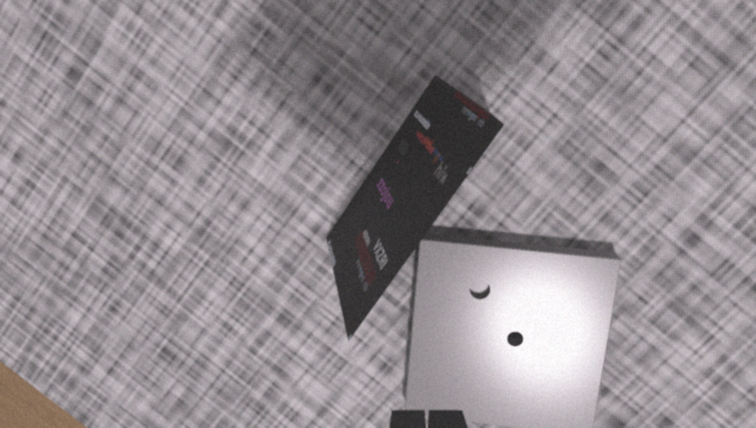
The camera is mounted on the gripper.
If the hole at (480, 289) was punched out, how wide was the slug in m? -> 0.01 metres.
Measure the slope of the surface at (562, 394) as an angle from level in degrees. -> 0 deg.
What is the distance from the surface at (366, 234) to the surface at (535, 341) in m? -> 0.09 metres.
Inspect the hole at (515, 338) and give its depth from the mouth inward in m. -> 0.01 metres.
